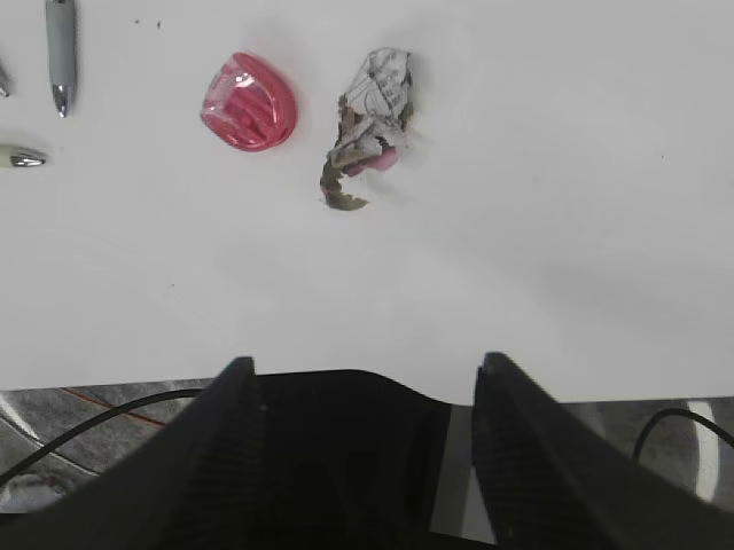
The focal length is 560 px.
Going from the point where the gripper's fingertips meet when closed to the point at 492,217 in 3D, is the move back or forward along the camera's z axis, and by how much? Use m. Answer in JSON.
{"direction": "forward", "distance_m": 0.138}

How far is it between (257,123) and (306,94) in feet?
0.090

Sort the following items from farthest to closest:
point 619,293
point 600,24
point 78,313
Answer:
1. point 78,313
2. point 619,293
3. point 600,24

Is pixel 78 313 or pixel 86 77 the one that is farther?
pixel 78 313

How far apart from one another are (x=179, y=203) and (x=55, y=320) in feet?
0.388

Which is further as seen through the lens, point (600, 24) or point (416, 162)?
point (416, 162)

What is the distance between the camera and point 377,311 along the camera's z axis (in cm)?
28.7

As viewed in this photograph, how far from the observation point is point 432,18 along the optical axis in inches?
9.46

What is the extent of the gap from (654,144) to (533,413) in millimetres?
184

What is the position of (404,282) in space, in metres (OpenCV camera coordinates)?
(0.017, 0.015, 0.279)

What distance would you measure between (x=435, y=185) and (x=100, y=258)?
19.3 centimetres

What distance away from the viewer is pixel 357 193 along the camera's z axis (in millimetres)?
271

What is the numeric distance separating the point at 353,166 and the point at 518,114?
0.075m

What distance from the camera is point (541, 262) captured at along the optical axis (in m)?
0.260

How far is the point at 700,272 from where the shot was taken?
0.246 meters

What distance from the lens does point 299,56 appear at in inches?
10.17

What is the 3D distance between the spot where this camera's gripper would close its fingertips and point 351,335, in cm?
17.5

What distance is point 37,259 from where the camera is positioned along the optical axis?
12.91 inches

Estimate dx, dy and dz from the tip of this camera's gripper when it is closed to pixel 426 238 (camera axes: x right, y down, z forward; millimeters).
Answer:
(28, -32, 149)

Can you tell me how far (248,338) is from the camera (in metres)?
0.311

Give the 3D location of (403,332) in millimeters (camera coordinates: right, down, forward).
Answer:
(17, 41, 288)

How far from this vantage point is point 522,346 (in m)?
0.275

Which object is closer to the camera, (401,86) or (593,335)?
(401,86)

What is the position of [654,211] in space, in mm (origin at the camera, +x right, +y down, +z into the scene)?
(122, -18, 242)

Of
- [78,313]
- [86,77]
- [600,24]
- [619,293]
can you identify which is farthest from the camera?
[78,313]

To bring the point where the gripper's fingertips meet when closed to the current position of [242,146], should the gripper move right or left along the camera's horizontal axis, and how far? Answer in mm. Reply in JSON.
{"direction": "left", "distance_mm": 57}

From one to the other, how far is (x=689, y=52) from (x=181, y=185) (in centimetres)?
23.7
